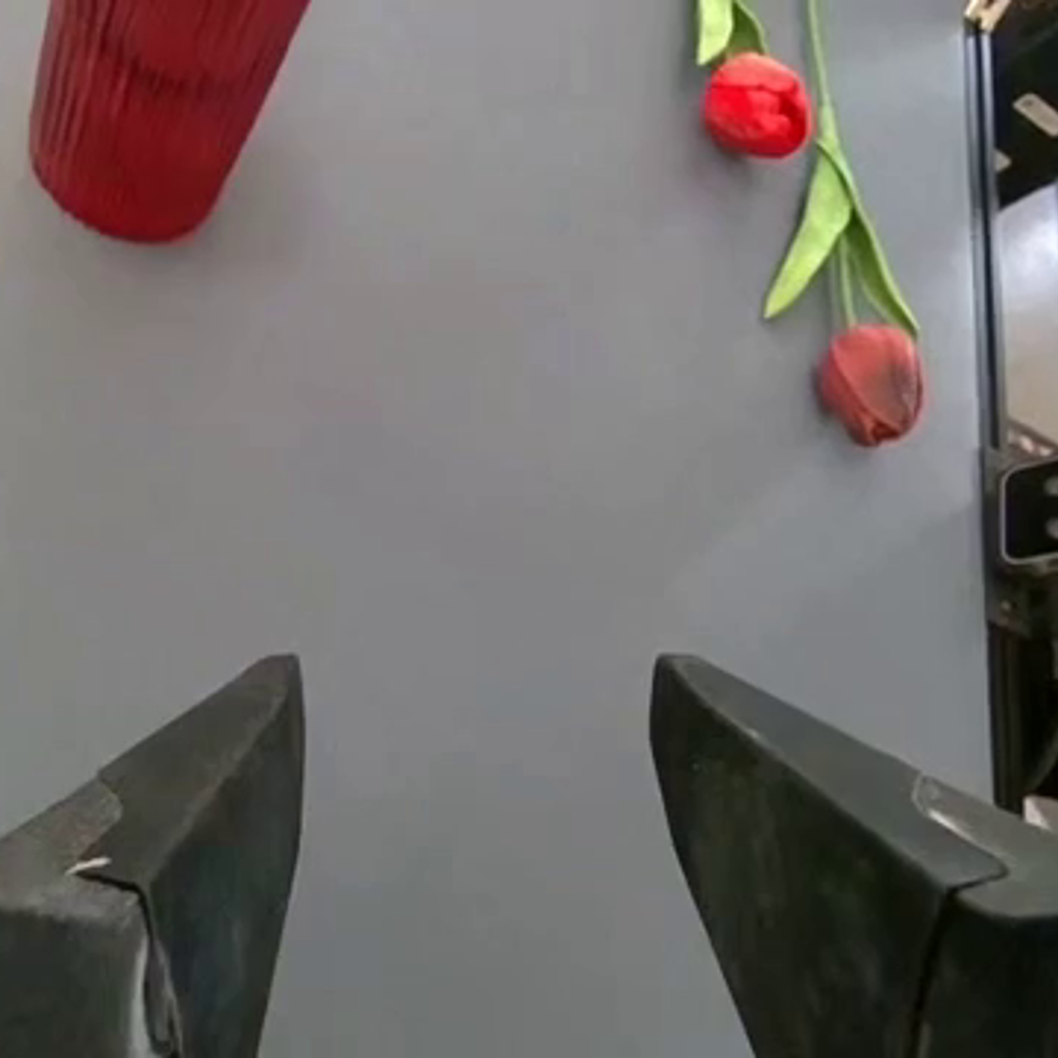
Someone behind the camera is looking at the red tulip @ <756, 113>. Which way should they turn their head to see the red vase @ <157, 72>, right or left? Left
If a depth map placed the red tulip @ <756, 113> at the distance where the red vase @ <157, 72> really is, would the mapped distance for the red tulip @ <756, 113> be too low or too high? Too low
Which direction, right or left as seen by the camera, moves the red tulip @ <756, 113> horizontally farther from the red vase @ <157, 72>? Right
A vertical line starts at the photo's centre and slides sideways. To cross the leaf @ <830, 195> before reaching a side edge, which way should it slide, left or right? Right
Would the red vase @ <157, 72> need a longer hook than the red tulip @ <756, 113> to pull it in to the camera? No
